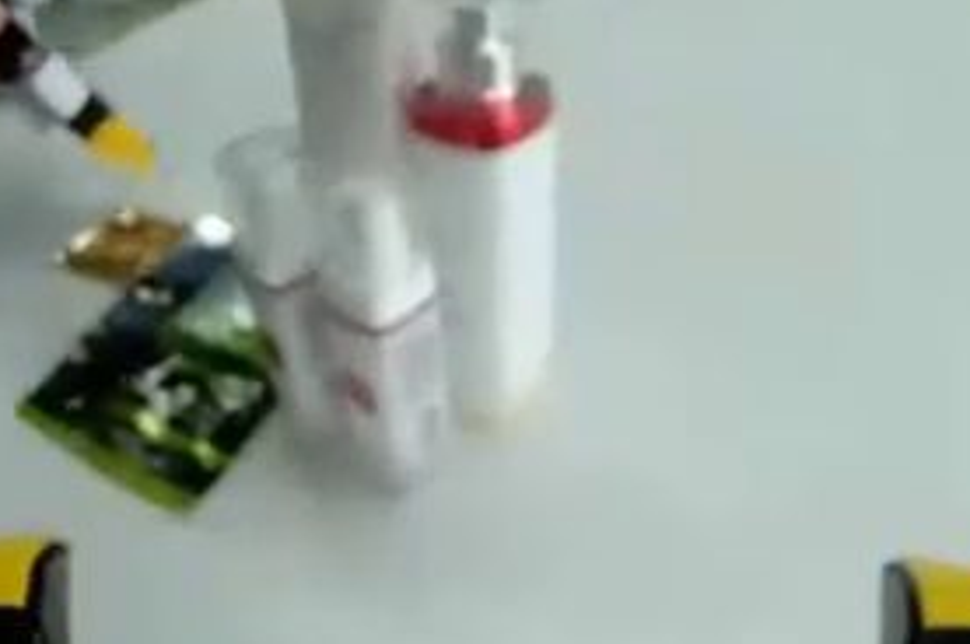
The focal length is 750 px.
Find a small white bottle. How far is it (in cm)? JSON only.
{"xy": [379, 288], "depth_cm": 20.4}
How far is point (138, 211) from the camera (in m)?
0.423
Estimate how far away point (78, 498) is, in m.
0.248
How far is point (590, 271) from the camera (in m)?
0.353
